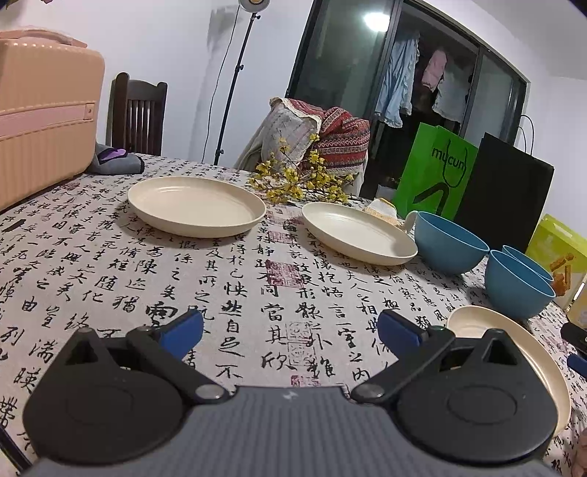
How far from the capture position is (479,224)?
0.675 metres

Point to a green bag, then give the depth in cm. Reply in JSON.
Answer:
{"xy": [437, 173], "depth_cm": 64.6}

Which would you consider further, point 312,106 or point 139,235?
point 312,106

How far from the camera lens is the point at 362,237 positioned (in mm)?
475

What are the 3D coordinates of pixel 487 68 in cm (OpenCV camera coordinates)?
(196.4, -175.7, 177.6)

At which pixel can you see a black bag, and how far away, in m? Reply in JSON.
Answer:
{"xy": [506, 187], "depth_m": 0.602}

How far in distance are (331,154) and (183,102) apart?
0.987 metres

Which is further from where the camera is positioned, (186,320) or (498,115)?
(498,115)

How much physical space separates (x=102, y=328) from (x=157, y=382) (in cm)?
15.1

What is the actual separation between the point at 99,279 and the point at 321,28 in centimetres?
227.4

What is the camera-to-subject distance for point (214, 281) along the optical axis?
10.03 inches

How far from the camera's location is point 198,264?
27.2 cm

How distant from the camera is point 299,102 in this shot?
4.013 feet

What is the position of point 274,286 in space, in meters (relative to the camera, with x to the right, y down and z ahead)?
(-0.017, 0.042, 0.278)

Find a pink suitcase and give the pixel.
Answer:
[40,114]

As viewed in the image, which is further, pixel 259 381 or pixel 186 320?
pixel 259 381

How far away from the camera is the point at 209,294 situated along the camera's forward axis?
23.7cm

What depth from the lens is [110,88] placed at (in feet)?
2.020

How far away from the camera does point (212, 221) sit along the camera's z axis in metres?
0.374

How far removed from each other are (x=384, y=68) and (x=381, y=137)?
1.069m
